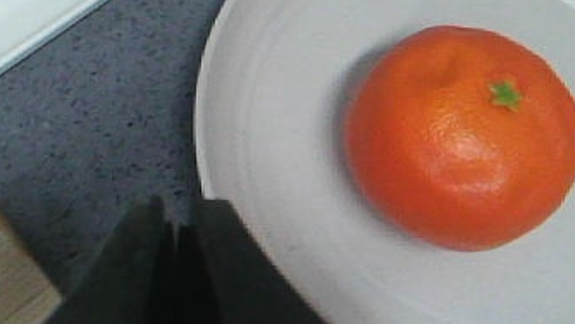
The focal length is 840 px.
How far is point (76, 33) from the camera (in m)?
0.313
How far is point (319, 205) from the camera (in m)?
0.293
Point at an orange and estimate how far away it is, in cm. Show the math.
Position in the image: (462, 135)
Edge pixels: (404, 228), (524, 48)
Size in pixels = √((524 − 404)² + (228 − 48)²) = 216 px
Real size ≈ 6.6 cm
Distance = focal length × real size / size in pixels = 840 × 6.6 / 216 = 25.7 cm
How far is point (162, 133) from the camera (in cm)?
29.9
